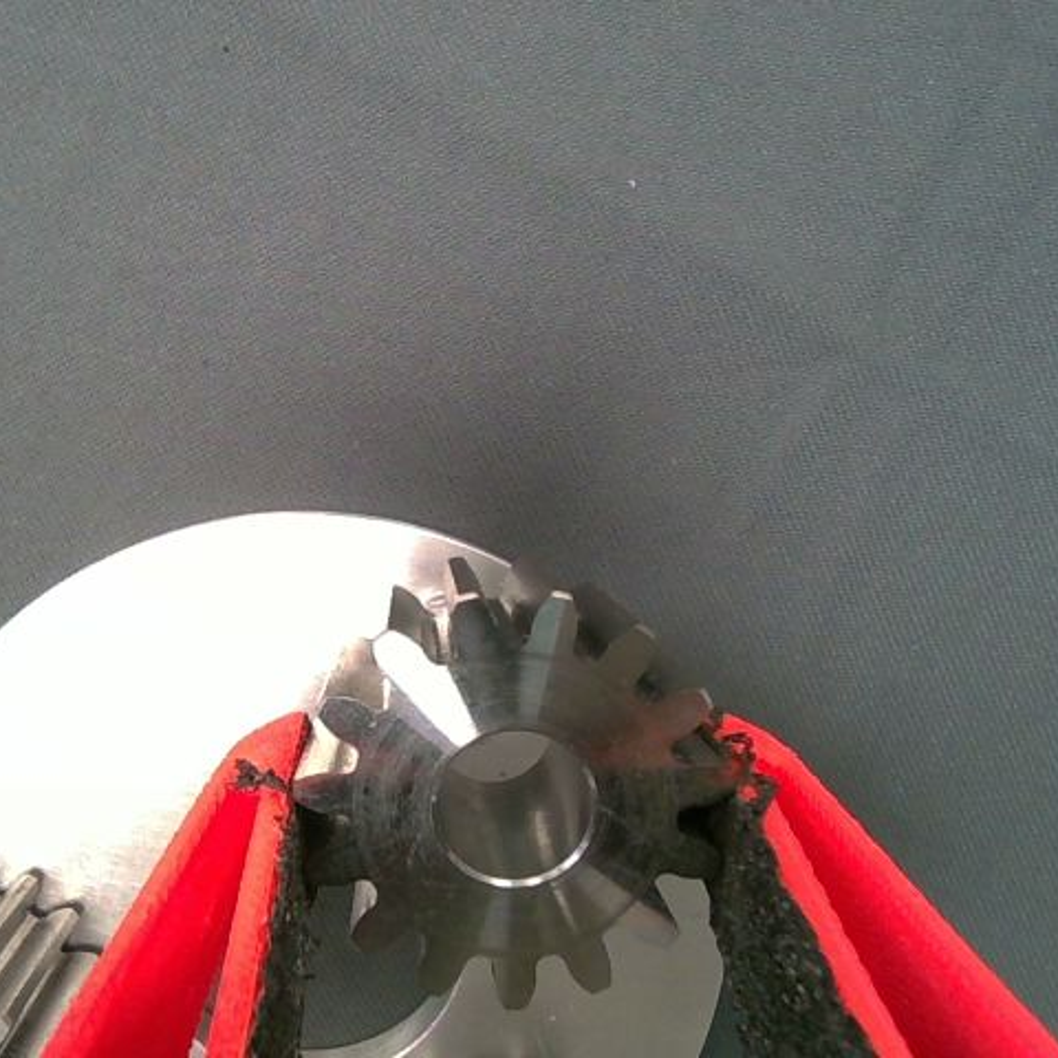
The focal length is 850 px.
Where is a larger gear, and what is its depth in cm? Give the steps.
Location: (519, 787)
Edges: (335, 668), (656, 890)
Span in pixels = sqrt((656 - 335)**2 + (890 - 668)**2) = 390 px
Physical span ~ 3.8 cm
Depth = focal length * physical span / span in pixels = 850 * 3.8 / 390 = 8.3 cm
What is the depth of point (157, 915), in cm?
6.7
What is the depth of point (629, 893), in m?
0.079
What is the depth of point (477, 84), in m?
0.129
